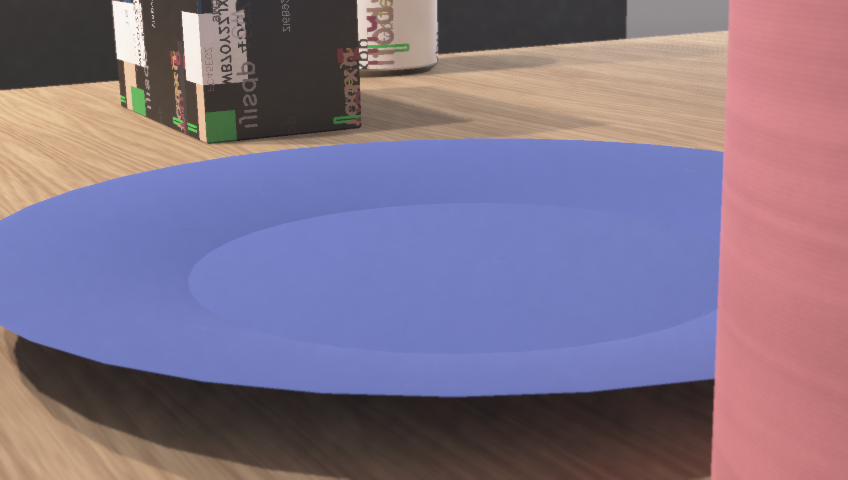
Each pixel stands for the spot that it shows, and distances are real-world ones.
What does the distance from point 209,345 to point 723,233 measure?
9.8 centimetres

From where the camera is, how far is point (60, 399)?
0.219 m

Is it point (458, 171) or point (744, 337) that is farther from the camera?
point (458, 171)

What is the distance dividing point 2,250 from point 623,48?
1.968 feet

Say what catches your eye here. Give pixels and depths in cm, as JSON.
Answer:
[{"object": "plate", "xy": [385, 268], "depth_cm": 28.3}]

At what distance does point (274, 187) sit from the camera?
0.345m

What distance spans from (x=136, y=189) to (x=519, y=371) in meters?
0.172

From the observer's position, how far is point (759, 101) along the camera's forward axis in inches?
5.04

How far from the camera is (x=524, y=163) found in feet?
1.202

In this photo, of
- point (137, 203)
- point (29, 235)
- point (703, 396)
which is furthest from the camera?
point (137, 203)

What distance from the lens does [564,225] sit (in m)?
0.320

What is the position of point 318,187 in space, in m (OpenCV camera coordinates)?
(-0.030, -0.015, 0.350)

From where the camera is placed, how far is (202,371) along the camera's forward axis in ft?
0.621

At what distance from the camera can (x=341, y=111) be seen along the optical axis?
50.2cm

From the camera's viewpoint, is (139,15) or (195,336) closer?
(195,336)

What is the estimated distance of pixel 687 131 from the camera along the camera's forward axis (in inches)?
19.03

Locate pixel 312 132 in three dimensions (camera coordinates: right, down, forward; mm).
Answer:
(-45, -44, 498)
